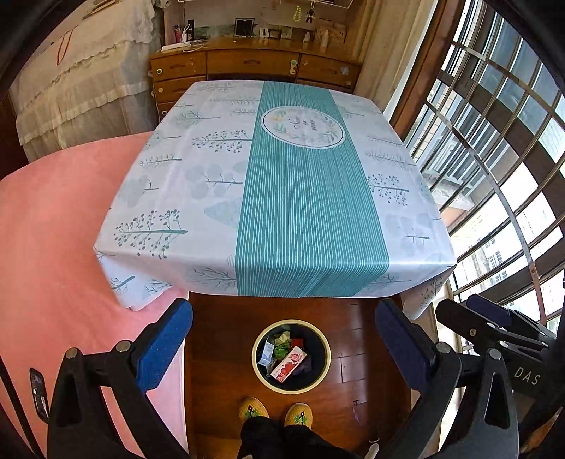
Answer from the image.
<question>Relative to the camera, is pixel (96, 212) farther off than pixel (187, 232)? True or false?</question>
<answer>true</answer>
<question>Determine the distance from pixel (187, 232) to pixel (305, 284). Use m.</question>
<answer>Close to 0.196 meters.</answer>
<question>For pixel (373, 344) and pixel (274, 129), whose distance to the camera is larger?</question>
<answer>The more distant is pixel (373, 344).</answer>
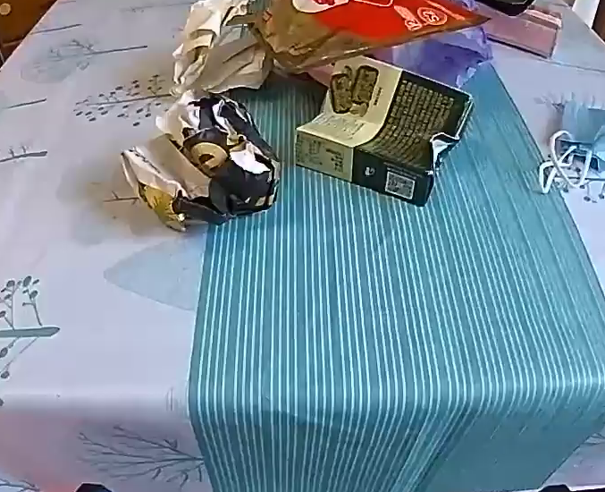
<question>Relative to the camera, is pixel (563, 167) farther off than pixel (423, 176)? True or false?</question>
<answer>true</answer>
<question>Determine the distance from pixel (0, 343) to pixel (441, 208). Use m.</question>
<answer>Close to 0.265 meters.</answer>
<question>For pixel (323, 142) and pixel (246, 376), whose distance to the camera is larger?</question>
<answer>The more distant is pixel (323, 142).</answer>
